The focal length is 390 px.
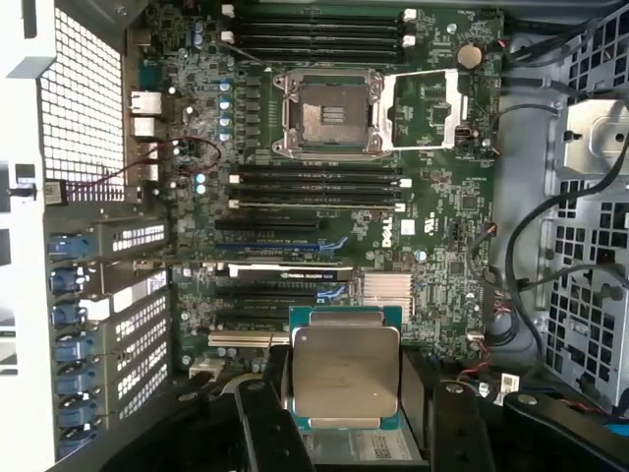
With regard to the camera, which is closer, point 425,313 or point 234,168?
point 234,168

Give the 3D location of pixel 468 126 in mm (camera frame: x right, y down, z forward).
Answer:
(133, -100, 336)

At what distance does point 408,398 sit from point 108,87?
284mm

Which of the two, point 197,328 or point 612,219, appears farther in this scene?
point 197,328

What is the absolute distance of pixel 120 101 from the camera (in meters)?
0.293

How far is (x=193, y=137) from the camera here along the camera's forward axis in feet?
1.099

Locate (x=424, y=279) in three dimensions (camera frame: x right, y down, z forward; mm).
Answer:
(98, 35, 352)

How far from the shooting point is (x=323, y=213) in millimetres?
344

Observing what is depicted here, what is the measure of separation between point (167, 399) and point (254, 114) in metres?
0.275

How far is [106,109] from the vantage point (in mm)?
275

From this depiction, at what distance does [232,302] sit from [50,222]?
0.170m

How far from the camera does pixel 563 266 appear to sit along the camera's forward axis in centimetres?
34.3

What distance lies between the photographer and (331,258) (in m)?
0.343

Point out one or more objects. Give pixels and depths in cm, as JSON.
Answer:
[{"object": "green motherboard", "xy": [431, 246], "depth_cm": 34.9}, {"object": "cpu", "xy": [344, 372], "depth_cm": 15.6}]

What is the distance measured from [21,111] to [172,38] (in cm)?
18.0

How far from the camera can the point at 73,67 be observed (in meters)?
0.236

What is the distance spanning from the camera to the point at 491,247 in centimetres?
36.5

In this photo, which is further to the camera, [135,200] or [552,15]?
[552,15]
